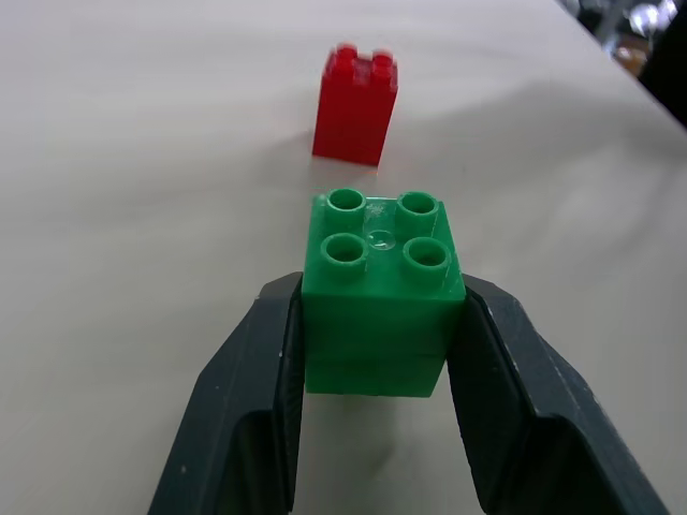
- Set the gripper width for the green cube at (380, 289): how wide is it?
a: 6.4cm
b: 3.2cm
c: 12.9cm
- b
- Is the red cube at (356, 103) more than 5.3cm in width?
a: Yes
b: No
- b
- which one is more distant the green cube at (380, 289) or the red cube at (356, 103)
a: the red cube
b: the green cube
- a
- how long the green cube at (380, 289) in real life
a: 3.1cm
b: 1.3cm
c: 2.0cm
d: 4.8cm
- d
